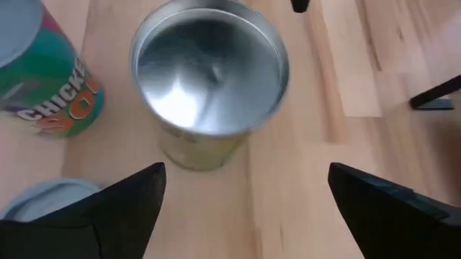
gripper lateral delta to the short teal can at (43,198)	left: 11.5 centimeters
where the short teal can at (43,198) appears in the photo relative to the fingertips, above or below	below
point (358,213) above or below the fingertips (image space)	below
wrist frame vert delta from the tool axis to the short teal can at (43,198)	down: 2.5 centimeters
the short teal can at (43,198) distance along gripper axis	1.2 centimeters
